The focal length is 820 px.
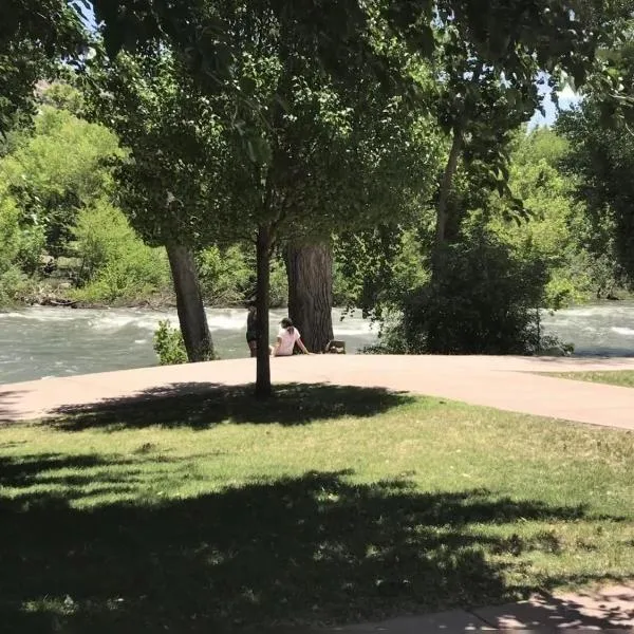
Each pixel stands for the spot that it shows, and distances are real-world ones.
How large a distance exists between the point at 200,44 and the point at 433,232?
18.1 m

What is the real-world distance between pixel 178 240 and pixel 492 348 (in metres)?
8.65

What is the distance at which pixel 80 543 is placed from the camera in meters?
4.60

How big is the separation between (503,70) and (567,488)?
298 cm

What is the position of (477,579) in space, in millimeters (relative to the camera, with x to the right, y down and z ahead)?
(782, 1283, 4027)

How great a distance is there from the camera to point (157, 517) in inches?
204

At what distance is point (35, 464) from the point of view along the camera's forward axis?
7.56 meters

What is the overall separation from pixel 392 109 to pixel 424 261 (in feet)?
30.9

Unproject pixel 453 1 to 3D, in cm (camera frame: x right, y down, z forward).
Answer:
(75, -172, 450)

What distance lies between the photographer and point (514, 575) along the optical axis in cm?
409

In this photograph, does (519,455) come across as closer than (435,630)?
No

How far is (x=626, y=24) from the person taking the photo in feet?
25.4

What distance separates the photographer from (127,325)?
3045 cm

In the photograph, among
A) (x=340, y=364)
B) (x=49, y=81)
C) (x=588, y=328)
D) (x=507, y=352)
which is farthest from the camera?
(x=588, y=328)

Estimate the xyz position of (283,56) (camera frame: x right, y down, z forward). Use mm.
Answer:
(-361, -2829, 8953)

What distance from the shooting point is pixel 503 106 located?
7039mm

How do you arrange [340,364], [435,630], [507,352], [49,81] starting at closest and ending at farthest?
[435,630] → [49,81] → [340,364] → [507,352]

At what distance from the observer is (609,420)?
8.65m

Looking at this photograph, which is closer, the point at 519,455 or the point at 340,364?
the point at 519,455

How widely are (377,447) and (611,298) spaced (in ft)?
109

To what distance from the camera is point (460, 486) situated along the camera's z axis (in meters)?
6.01

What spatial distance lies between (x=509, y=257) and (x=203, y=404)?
8.82 metres

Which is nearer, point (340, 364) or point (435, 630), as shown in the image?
point (435, 630)
